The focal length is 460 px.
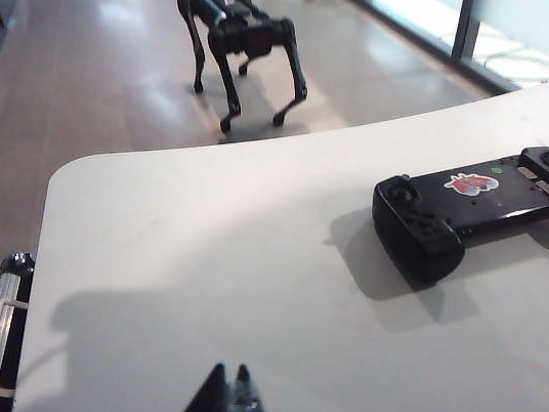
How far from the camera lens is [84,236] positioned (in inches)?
17.53

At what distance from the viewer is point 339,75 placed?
2309 millimetres

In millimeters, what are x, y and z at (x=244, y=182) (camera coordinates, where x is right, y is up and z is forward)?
(-33, 25, 505)

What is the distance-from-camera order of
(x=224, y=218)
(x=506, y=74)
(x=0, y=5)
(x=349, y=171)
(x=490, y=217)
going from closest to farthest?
(x=490, y=217) < (x=224, y=218) < (x=349, y=171) < (x=506, y=74) < (x=0, y=5)

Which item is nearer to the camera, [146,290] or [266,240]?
[146,290]

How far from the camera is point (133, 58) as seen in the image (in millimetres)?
2538

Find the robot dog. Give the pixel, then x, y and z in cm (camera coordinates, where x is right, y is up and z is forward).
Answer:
(240,40), at (-12.0, 58.1, 162.1)

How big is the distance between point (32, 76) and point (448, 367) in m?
2.595

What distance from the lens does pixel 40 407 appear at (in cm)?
31.7

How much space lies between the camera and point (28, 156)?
1.835 meters

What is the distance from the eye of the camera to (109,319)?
0.372 metres

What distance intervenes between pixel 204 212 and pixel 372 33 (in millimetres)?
2565

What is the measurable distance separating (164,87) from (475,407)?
85.84 inches

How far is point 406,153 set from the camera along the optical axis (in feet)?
1.777

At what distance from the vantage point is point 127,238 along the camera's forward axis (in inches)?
17.41

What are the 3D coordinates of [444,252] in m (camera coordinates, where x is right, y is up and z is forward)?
(0.136, -0.037, 0.374)

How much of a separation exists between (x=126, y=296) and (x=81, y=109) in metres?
1.956

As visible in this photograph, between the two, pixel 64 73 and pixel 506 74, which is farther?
pixel 64 73
